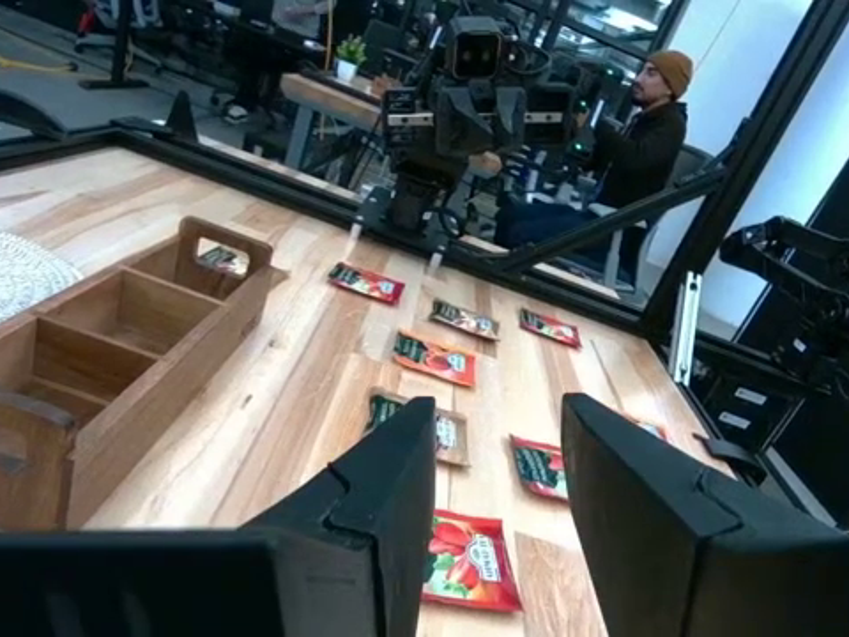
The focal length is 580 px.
is the brown wooden tray at (25, 422) left of the jaws
Reply YES or NO.
YES
How far does the hand need to go straight ahead to be even with the brown wooden tray at (25, 422)? Reply in plain English.
Around 9.0 centimeters to go.
